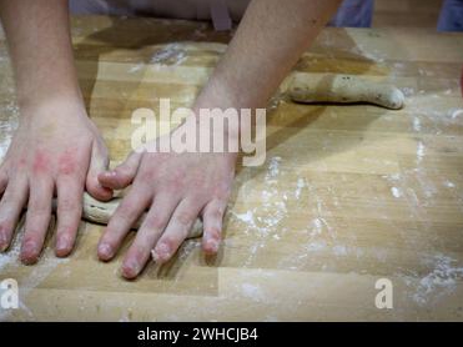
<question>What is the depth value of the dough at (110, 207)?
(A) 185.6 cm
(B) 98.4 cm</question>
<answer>B</answer>
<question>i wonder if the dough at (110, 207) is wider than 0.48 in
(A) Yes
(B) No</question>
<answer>A</answer>
